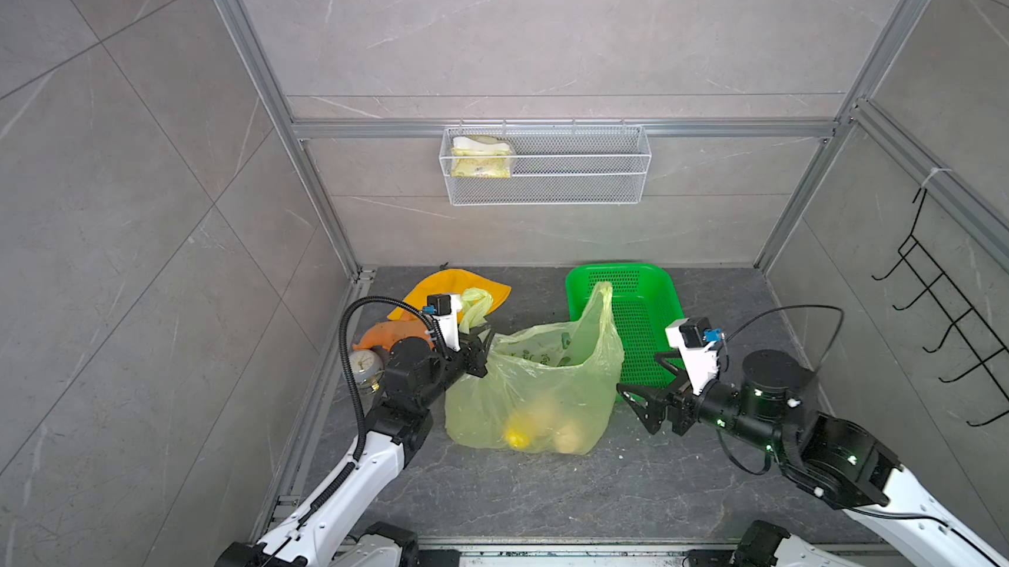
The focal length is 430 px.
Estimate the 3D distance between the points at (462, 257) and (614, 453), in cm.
69.6
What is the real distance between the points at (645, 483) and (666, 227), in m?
0.66
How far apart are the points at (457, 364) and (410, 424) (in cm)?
12.5
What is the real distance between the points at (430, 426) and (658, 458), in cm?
50.1
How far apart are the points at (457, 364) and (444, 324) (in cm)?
6.7
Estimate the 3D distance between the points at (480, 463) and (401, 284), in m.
0.56
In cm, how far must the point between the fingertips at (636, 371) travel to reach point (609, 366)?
7.6
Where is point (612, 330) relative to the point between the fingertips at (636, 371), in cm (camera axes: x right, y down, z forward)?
-2.6, -5.7, 4.9
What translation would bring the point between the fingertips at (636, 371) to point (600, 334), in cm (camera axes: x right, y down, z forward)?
-4.5, -5.0, 4.9
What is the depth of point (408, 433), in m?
0.58
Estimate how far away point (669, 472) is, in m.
0.87
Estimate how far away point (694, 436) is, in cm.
91.6
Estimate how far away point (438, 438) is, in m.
0.91
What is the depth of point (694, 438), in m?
0.92
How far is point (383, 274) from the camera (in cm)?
123.1
